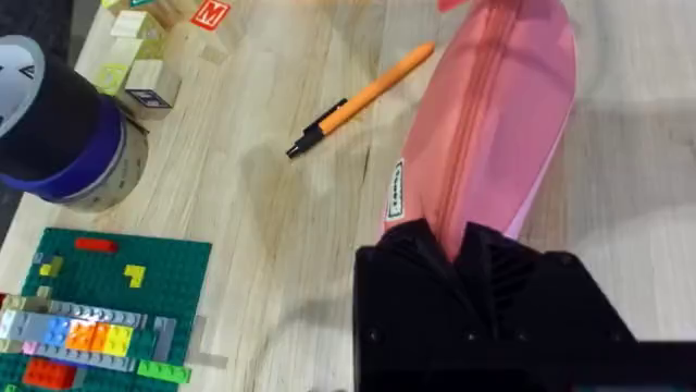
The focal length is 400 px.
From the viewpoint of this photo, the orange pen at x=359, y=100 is 31 centimetres away.
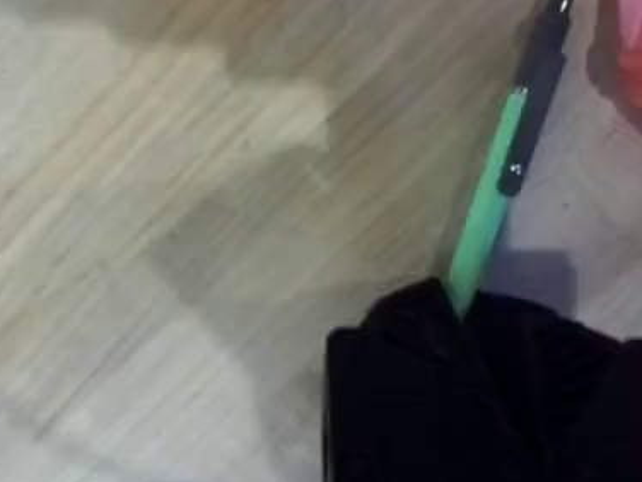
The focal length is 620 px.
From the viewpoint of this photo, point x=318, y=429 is 22 centimetres away.
